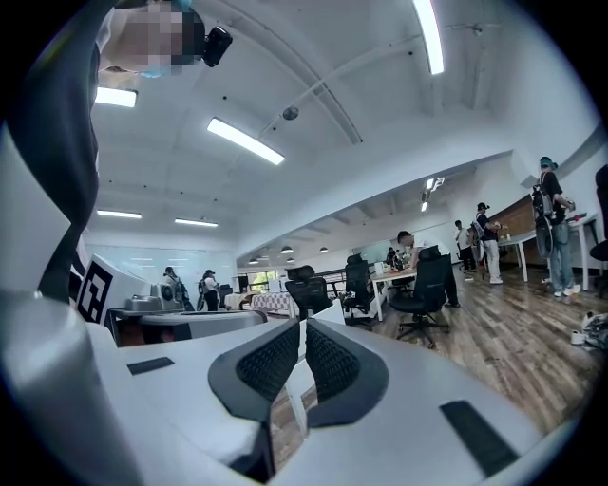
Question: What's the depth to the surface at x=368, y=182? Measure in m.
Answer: Around 2.39 metres.

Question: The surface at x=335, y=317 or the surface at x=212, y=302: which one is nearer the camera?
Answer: The surface at x=335, y=317.

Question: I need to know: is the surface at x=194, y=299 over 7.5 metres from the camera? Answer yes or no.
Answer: No.

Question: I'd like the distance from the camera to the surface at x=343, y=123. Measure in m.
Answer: Around 2.06 metres.

